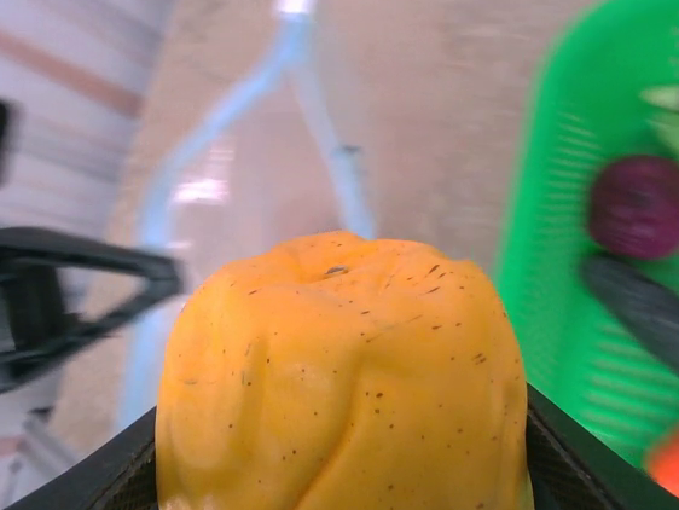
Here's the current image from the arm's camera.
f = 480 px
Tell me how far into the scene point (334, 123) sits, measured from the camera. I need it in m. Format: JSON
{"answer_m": 0.482}

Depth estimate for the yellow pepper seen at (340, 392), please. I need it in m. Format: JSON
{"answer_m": 0.066}

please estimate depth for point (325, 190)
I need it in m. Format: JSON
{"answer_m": 0.472}

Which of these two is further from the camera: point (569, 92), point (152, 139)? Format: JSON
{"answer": "point (152, 139)"}

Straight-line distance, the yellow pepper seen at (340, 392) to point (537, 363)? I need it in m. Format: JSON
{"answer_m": 0.262}

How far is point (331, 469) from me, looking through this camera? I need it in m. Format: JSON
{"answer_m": 0.066}

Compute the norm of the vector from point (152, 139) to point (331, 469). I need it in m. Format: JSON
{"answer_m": 0.671}

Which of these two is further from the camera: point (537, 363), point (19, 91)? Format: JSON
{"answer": "point (19, 91)"}

